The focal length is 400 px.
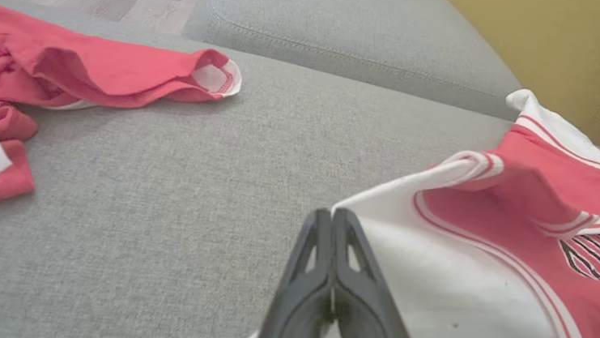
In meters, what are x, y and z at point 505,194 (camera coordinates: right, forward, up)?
(0.087, 0.160, -0.011)

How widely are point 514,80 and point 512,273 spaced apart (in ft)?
2.04

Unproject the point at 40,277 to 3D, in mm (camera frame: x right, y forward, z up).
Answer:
(-104, 163, -44)

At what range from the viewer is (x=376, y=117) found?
33.5 centimetres

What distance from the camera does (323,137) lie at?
0.28 m

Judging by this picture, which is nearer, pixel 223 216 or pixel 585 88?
pixel 223 216

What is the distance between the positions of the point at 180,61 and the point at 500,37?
76.4 cm

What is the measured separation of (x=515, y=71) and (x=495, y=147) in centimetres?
50.0

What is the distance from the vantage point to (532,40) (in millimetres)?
718

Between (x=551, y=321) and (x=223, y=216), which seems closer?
(x=551, y=321)

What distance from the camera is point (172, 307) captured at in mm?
166

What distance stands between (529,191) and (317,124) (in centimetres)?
16.7

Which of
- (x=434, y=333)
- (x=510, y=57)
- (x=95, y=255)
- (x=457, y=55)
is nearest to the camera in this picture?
(x=434, y=333)

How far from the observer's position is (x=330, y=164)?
0.26 metres

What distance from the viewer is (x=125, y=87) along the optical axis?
0.26m

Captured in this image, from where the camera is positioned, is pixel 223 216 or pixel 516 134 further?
pixel 516 134

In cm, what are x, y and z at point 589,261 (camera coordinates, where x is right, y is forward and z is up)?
(16.8, 21.3, -5.3)

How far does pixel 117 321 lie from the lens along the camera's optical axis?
0.16m

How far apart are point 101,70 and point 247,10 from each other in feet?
1.09

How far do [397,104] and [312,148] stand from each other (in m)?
0.14

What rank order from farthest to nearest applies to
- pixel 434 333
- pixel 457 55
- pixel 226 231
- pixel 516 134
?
pixel 457 55 > pixel 516 134 > pixel 226 231 > pixel 434 333

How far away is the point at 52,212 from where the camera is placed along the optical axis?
0.19 meters

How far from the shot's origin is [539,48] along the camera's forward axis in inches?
27.44
